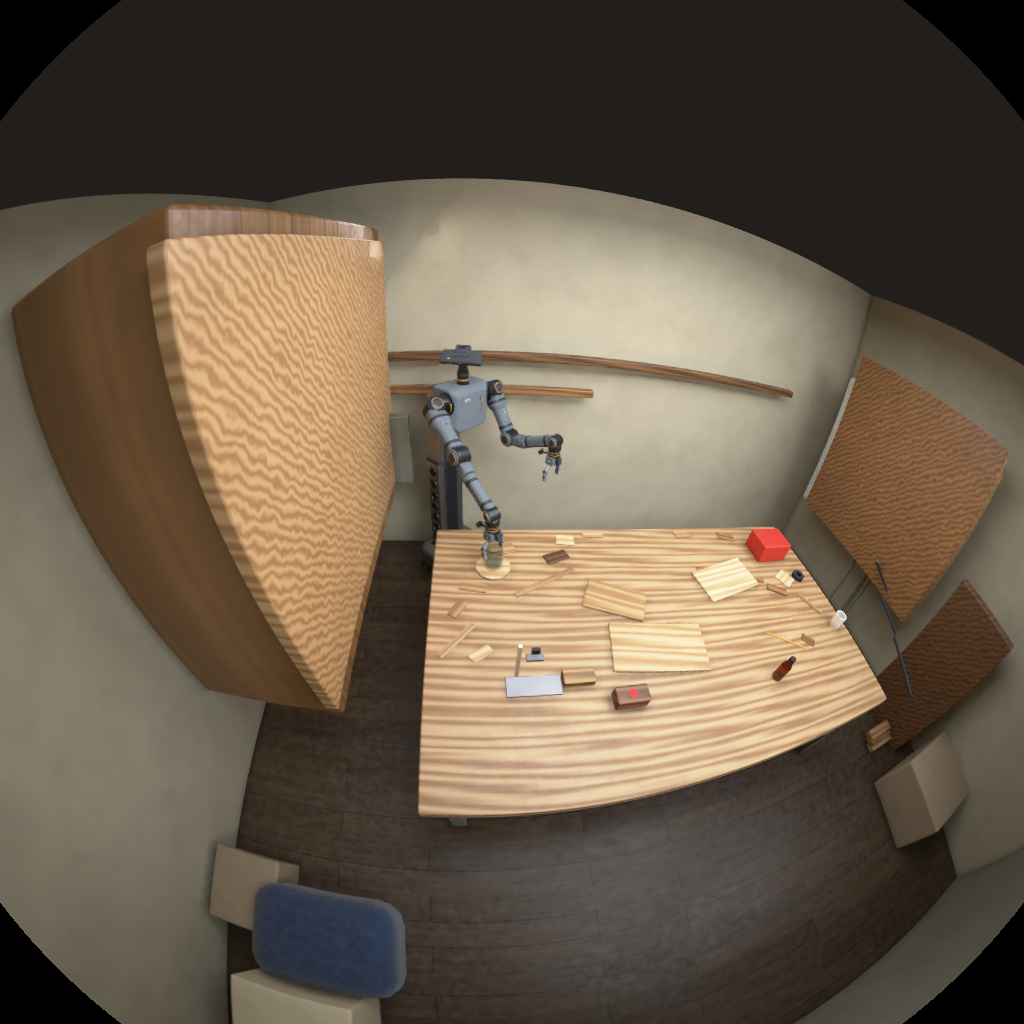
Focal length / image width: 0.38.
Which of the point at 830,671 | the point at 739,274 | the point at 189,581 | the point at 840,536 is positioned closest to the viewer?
the point at 189,581

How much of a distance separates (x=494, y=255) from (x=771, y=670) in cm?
260.1

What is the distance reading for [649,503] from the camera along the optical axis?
3.05m

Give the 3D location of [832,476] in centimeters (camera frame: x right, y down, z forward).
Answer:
(255.7, -28.3, 235.1)

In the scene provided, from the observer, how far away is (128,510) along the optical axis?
0.69 metres

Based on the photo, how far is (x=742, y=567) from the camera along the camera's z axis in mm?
1960

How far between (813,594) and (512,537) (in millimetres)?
1874

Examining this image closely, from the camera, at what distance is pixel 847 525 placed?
86.40 inches

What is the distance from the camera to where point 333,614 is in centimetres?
129.5

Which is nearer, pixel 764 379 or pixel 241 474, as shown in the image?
pixel 241 474

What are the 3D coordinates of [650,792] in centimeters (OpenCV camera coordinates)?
(48.2, 97.7, 104.6)

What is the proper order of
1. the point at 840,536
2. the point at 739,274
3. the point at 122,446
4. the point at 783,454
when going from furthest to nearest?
1. the point at 783,454
2. the point at 840,536
3. the point at 739,274
4. the point at 122,446

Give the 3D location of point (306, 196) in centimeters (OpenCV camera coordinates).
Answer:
(-118.8, -182.4, 149.3)

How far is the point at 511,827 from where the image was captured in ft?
4.77

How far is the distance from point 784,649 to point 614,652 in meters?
0.93

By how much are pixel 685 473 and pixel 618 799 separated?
8.143 ft

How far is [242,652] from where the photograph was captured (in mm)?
1077

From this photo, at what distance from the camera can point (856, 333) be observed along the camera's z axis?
2.12 meters

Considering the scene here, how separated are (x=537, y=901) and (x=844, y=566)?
3.43 metres

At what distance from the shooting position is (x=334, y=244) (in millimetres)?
1053

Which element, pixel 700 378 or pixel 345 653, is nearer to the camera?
pixel 345 653

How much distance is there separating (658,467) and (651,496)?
0.27 meters
